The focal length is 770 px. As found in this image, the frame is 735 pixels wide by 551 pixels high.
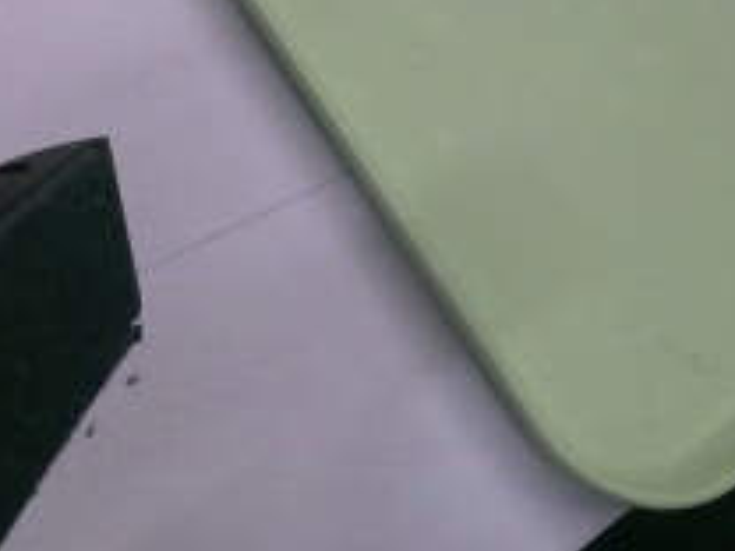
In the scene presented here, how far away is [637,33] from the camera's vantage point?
0.228 meters

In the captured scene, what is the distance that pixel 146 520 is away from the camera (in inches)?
6.30

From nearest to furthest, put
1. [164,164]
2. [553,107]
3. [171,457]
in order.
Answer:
[171,457], [164,164], [553,107]

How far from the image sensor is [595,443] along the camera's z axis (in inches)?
6.91

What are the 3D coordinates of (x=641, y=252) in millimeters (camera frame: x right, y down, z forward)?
(73, -6, 197)

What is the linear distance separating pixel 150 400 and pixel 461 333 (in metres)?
0.072

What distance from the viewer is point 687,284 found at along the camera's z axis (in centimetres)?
19.6

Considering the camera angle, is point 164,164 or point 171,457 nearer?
point 171,457

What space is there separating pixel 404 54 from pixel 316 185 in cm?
4.8

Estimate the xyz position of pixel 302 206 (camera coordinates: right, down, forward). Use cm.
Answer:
(-1.6, -1.7, 19.3)

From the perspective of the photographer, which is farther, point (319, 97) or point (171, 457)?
point (319, 97)

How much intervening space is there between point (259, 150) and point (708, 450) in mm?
133

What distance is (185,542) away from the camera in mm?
159

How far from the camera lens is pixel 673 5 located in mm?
235

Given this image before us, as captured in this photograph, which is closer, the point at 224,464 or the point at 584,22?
the point at 224,464

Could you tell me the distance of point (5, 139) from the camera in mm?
187

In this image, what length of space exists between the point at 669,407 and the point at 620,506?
0.027 m

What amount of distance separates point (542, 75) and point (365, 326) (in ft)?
0.302

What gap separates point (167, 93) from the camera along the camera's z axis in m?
0.199

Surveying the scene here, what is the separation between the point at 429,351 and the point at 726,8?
158 millimetres

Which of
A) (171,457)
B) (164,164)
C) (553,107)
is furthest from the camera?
(553,107)

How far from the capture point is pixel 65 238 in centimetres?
8.1

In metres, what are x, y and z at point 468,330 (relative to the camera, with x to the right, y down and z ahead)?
(0.024, 0.012, 0.176)
